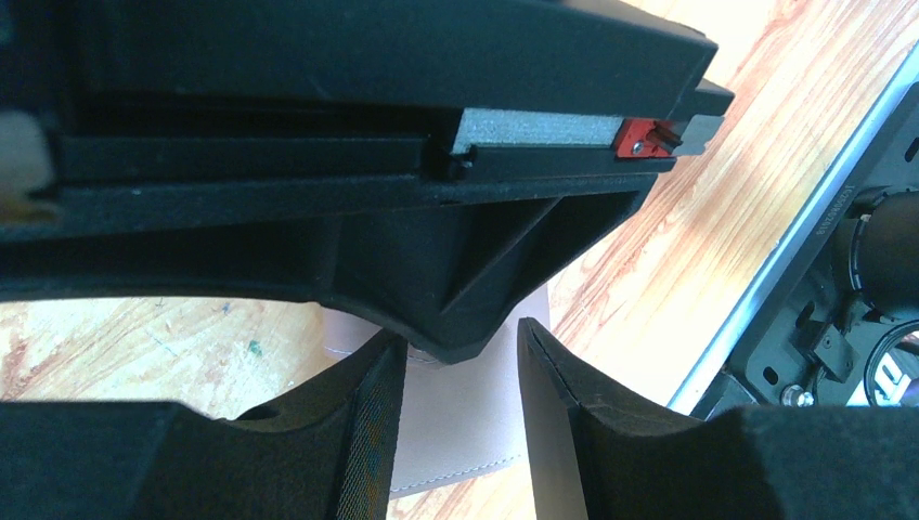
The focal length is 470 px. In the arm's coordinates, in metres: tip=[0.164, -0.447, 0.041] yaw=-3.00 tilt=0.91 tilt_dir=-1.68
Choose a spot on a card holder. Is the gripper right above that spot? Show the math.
Card holder: at (461, 423)
Spot straight below the gripper: (465, 322)
Gap right in the picture ≈ 0.005 m
Gap up in the picture ≈ -0.039 m
Picture right, in the arm's axes = (cos(yaw), sin(yaw)) = (cos(-3.00), sin(-3.00)) = (-0.990, -0.141)
Picture up, in the arm's axes = (-sin(yaw), cos(yaw)) = (0.141, -0.990)
Move = gap right * picture right + gap up * picture up = 0.005 * (-0.990, -0.141) + (-0.039) * (0.141, -0.990) = (-0.010, 0.038) m
New position = tip + move = (0.164, -0.447) + (-0.010, 0.038) = (0.154, -0.409) m
Distance to move = sqrt((-0.010)^2 + 0.038^2) = 0.039 m
Lined up (within 0.02 m)? 0.039 >= 0.02, so no
